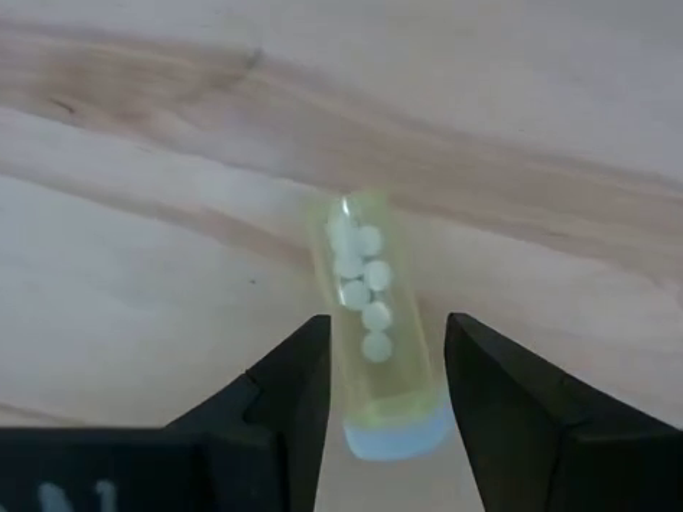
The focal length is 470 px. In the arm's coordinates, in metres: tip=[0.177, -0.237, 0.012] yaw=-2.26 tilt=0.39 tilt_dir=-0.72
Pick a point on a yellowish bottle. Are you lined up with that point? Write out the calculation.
Yellowish bottle: pixel (374, 332)
Where the gripper would land: (386, 323)
Offset right in the picture: about -0.003 m
Offset up in the picture: about -0.003 m
Picture right, in the arm's axes = (cos(yaw), sin(yaw)) = (cos(-2.26), sin(-2.26)) = (-0.636, -0.772)
Picture up, in the arm's axes = (-sin(yaw), cos(yaw)) = (0.772, -0.636)
Move = offset right * picture right + offset up * picture up = -0.003 * (-0.636, -0.772) + (-0.003) * (0.772, -0.636) = (0.000, 0.004) m
Goal = tip + move = (0.177, -0.237) + (0.000, 0.004) = (0.177, -0.233) m
Distance to move = sqrt(0.000^2 + 0.004^2) = 0.004 m
Lined up (within 0.02 m)? 0.004 < 0.02, so yes
